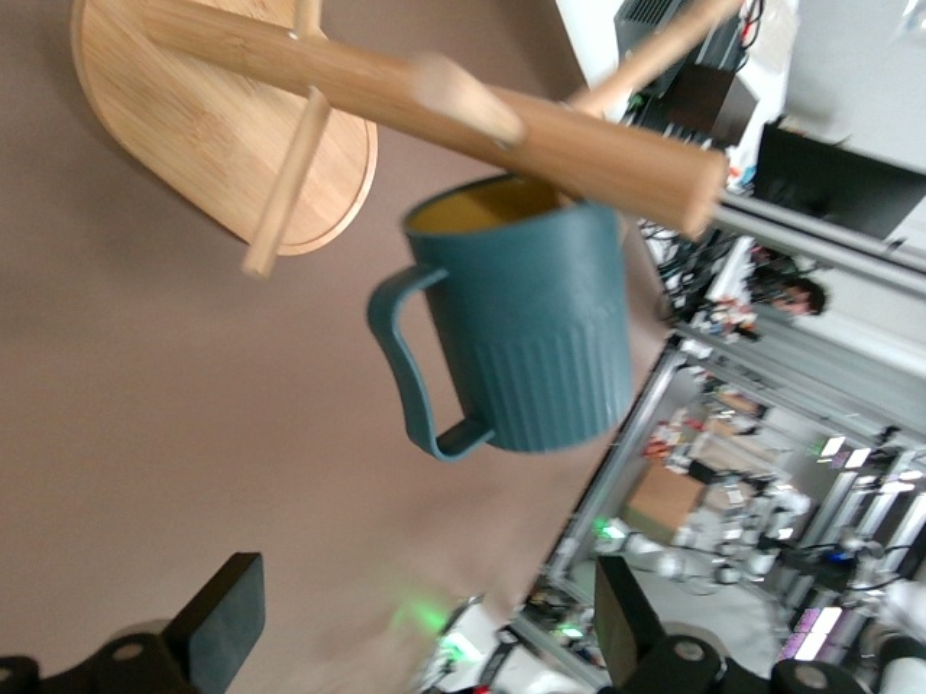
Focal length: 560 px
is it lined up with the cup within 0.05 m or not
Reply YES or NO.
NO

Find the gripper displacement, left-right and up-down in the camera view, that aligns it with the pole. In m, please.
Right 0.001 m, up 0.131 m

